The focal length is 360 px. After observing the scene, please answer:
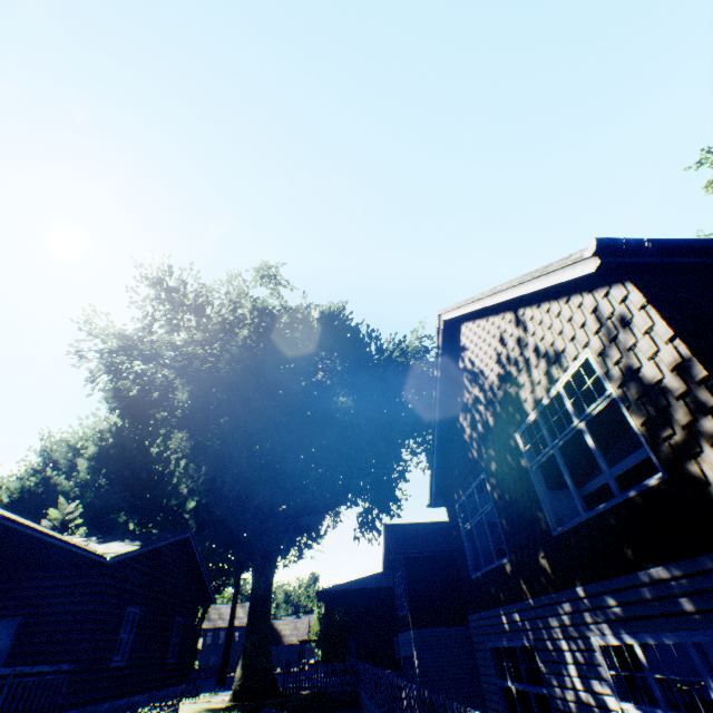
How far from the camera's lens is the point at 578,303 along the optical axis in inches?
228

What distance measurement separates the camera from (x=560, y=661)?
6.37m

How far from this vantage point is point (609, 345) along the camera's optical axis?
5.15 metres

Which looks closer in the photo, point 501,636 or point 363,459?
point 501,636

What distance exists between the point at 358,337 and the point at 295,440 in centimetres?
991

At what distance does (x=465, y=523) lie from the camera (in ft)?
37.1

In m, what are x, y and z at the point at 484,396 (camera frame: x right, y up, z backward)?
(3.36, -1.04, -9.39)

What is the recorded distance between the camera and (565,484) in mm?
13141

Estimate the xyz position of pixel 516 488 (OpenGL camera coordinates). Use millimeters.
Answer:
(3507, -2896, -7820)

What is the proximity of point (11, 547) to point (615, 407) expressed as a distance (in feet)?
61.8

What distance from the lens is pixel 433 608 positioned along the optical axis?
1892cm

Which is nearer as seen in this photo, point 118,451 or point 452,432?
point 452,432

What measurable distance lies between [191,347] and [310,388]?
9.79m

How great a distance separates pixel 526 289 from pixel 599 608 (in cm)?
524

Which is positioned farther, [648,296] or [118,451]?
[118,451]

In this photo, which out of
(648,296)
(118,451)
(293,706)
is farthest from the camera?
(118,451)

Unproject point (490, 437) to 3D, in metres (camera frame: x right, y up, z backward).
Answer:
(3.40, -2.05, -9.03)

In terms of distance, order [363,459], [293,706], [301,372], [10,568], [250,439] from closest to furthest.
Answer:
1. [10,568]
2. [293,706]
3. [301,372]
4. [250,439]
5. [363,459]

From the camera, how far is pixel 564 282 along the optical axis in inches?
221

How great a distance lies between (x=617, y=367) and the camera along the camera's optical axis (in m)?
5.02

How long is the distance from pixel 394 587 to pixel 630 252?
81.6 ft

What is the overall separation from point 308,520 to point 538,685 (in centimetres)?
2572

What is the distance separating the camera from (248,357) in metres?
25.0
